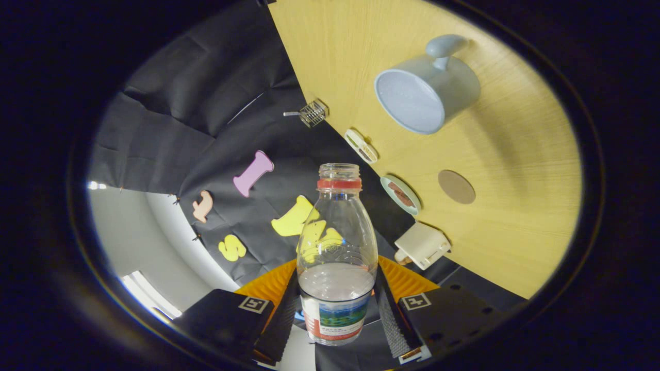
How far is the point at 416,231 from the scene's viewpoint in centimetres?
59.9

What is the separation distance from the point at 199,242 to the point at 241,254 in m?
0.520

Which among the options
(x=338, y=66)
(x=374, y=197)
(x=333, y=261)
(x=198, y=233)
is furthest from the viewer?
(x=198, y=233)

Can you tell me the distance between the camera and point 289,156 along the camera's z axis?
2.705ft

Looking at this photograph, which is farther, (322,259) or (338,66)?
(338,66)

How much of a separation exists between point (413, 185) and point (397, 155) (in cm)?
13.4

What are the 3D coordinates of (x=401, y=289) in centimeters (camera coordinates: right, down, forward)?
(4.0, 6.8, 8.1)

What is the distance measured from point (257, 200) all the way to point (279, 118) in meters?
0.542

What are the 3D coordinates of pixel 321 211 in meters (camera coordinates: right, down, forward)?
(-0.009, 0.014, 0.106)

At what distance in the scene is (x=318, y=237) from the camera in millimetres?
101

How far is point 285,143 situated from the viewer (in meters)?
0.823

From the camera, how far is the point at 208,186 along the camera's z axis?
91.6 centimetres

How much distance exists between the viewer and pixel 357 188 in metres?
0.108

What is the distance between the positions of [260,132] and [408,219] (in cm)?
95.5

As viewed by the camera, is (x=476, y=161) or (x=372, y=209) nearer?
(x=476, y=161)

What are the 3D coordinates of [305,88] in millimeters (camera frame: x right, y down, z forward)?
(-111, -434, 499)

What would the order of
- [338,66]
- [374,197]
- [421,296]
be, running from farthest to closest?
[374,197] → [338,66] → [421,296]

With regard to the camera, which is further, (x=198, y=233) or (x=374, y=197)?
(x=198, y=233)

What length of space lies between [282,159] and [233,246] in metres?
0.757

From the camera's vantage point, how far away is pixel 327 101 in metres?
0.489

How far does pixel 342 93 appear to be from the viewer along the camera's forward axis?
364 mm

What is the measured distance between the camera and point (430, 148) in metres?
0.288

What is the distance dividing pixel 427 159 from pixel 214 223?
127.1cm
